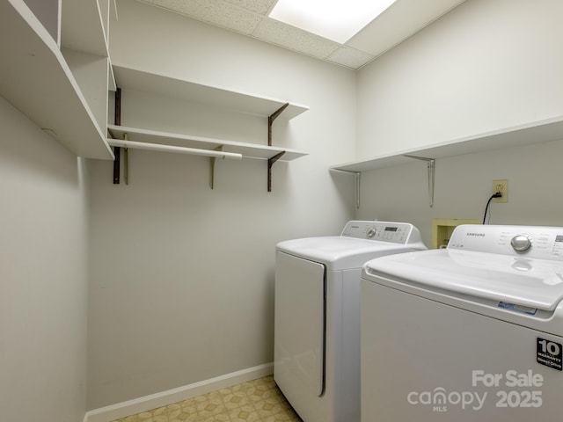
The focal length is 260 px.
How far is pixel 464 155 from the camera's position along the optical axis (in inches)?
63.2

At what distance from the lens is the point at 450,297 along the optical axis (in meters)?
0.74

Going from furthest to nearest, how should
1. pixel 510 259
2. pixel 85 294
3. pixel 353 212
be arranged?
pixel 353 212 > pixel 85 294 > pixel 510 259

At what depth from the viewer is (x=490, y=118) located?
148cm

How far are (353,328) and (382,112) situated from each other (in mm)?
1722

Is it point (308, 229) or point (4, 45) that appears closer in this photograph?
point (4, 45)

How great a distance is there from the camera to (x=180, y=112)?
1743 millimetres

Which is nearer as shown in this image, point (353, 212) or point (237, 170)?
point (237, 170)

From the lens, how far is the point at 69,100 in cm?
63

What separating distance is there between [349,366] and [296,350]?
353 millimetres

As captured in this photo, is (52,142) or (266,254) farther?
(266,254)

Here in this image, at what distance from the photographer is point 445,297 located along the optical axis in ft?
2.47

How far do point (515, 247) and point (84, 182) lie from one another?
2035mm

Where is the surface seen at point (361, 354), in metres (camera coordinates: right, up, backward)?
(0.32, -0.58, -1.06)

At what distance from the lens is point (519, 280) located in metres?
0.74

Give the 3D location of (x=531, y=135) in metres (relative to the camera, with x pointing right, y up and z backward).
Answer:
(1.15, 0.34, -1.20)

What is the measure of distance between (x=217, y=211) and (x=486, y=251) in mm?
1534

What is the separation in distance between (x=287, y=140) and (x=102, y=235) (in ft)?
4.70

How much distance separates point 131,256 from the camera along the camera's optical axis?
5.34 feet

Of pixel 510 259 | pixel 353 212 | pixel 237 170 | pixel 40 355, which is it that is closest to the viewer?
pixel 40 355

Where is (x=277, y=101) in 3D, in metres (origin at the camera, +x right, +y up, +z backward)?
(-0.03, 0.73, -1.76)

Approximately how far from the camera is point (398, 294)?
89cm

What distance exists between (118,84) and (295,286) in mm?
1563
